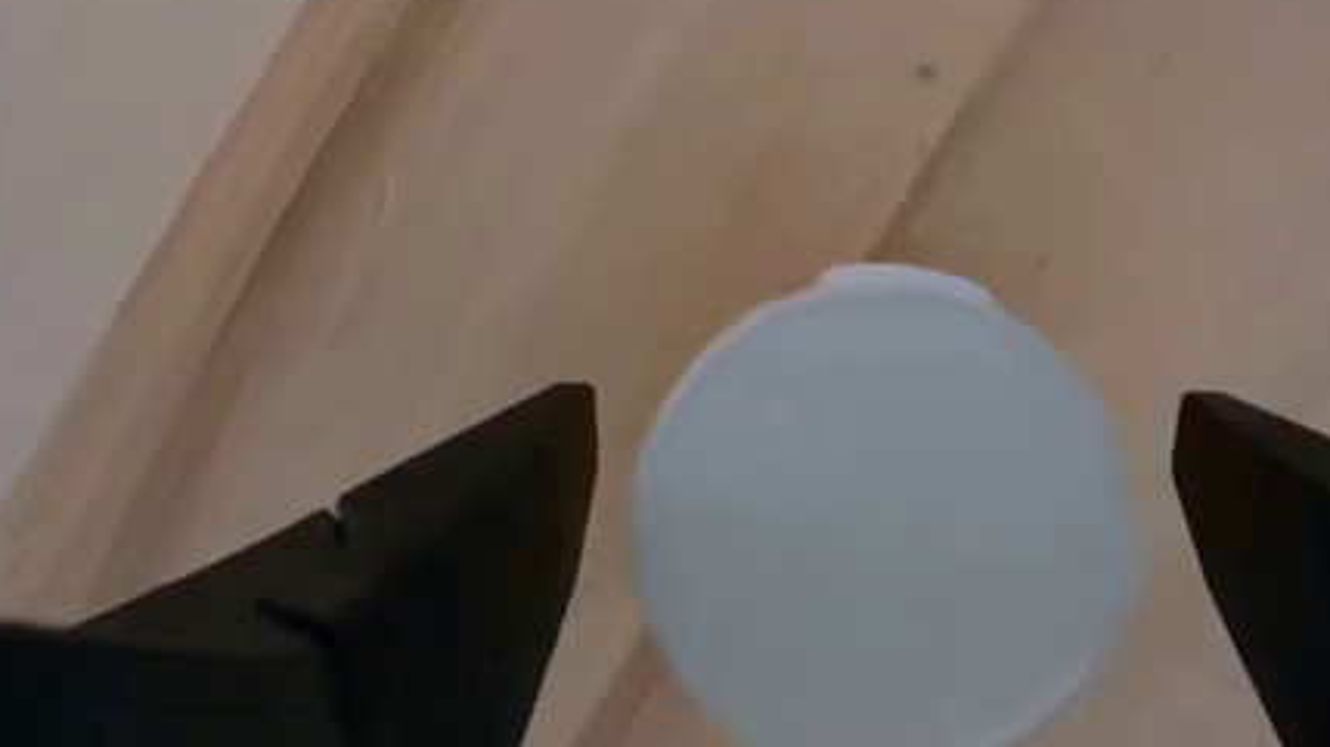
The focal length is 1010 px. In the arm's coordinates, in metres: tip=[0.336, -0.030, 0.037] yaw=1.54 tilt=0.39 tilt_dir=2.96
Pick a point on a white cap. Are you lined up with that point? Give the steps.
White cap: pixel (885, 516)
Spot straight below the gripper: (906, 447)
Error right in the picture ~ -0.005 m
Error up in the picture ~ -0.004 m
Picture right, in the arm's axes = (cos(yaw), sin(yaw)) = (cos(1.54), sin(1.54)) = (0.031, 1.000)
Picture up, in the arm's axes = (-sin(yaw), cos(yaw)) = (-1.000, 0.031)
Move = error right * picture right + error up * picture up = -0.005 * (0.031, 1.000) + (-0.004) * (-1.000, 0.031) = (0.004, -0.005) m
Goal = tip + move = (0.336, -0.030) + (0.004, -0.005) = (0.340, -0.035) m
Length of the move = sqrt(0.004**2 + (-0.005)**2) = 0.006 m
Lined up (within 0.02 m)? 0.006 < 0.02, so yes
